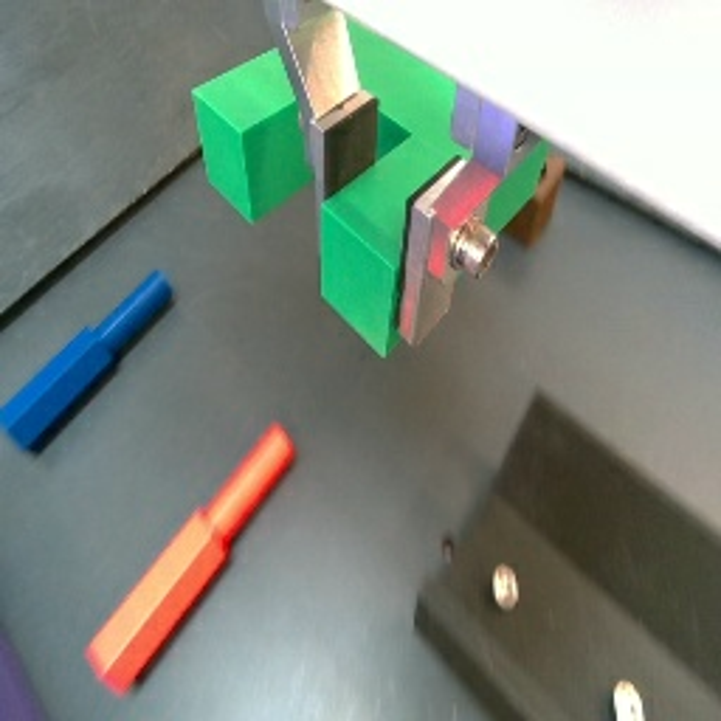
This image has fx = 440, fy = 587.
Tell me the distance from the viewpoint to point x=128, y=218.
Approximately 0.310 m.

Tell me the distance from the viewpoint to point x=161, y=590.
Approximately 0.180 m.

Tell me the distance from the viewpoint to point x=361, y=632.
Approximately 0.187 m.

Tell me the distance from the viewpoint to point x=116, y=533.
Approximately 0.213 m.

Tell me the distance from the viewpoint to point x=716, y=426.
Approximately 0.213 m.

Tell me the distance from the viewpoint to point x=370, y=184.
Approximately 0.146 m.

